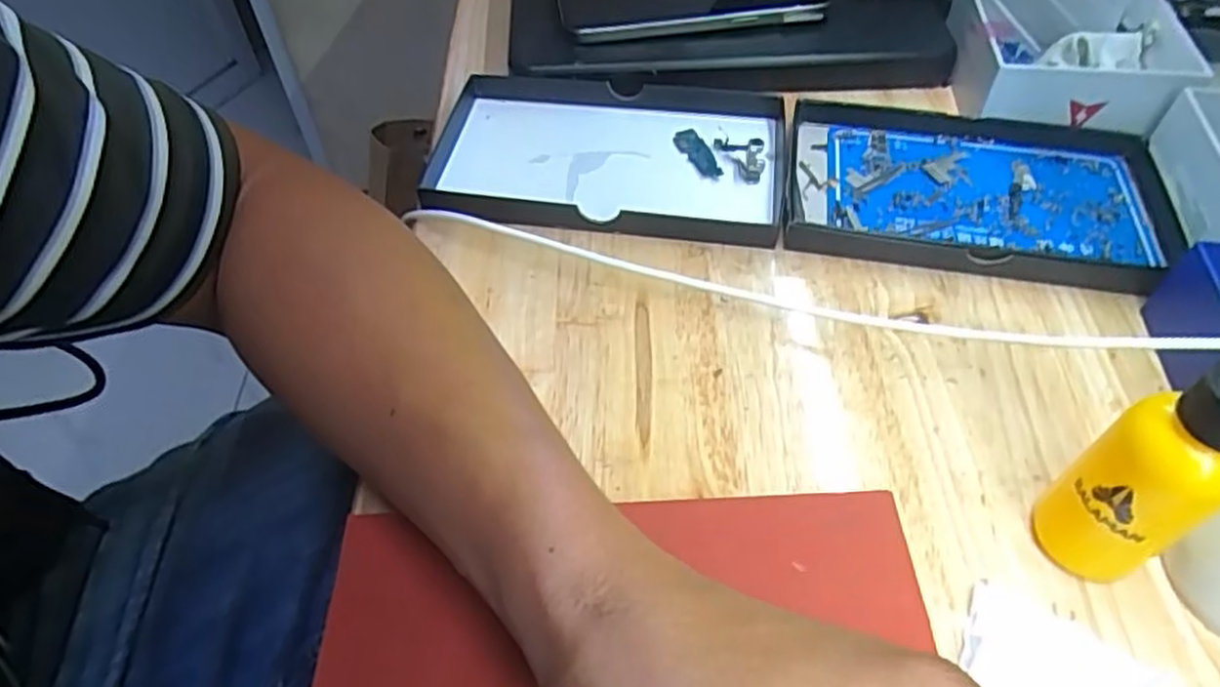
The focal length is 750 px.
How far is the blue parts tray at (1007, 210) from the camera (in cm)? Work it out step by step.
Opposite edges: (788, 180), (1182, 230)
Actual size ≈ 19.4 cm
Size in the image = √((1182 − 788)² + (230 − 180)²) = 397 px
Distance from the camera = focal length × actual size ÷ size in the image = 750 × 19.4 ÷ 397 = 36.6 cm
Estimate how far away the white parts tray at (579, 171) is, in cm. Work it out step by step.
Opposite edges: (432, 148), (784, 183)
Actual size ≈ 18.3 cm
Size in the image = √((784 − 432)² + (183 − 148)²) = 354 px
Distance from the camera = focal length × actual size ÷ size in the image = 750 × 18.3 ÷ 354 = 38.8 cm
